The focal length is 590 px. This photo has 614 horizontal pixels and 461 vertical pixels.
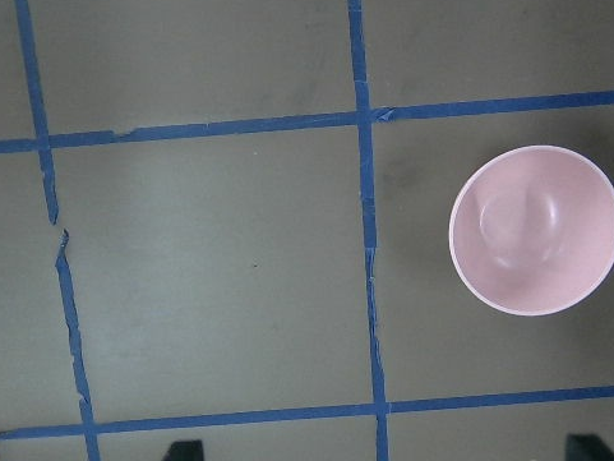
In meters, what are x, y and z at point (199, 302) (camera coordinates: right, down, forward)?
(-0.085, 0.057, 0.475)

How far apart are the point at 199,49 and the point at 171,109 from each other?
0.05 metres

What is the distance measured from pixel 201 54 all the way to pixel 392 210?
184 millimetres

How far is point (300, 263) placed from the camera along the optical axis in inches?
18.35

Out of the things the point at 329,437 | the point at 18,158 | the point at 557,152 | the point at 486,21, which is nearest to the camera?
the point at 557,152

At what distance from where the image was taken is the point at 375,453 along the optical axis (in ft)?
1.62

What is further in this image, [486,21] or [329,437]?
[329,437]

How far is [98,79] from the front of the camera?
448 mm

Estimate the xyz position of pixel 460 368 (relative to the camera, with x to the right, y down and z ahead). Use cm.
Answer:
(12.5, 11.2, 47.7)

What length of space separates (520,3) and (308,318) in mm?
285

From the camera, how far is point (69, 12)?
0.44 m

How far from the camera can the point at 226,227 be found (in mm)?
463

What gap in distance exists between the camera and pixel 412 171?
45.0 centimetres

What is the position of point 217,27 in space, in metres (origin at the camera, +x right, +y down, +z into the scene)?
(-0.065, -0.148, 0.437)

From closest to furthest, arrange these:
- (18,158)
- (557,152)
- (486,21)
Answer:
(557,152), (486,21), (18,158)

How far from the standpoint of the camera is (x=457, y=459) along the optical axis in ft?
1.61

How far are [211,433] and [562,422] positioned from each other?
0.29 meters

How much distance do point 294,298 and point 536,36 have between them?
268 millimetres

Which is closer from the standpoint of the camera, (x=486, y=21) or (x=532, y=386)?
(x=486, y=21)

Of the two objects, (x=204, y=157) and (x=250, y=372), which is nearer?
(x=204, y=157)

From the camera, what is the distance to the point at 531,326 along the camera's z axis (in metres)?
0.47

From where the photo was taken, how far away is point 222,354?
18.99 inches

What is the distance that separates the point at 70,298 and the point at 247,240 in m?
0.15
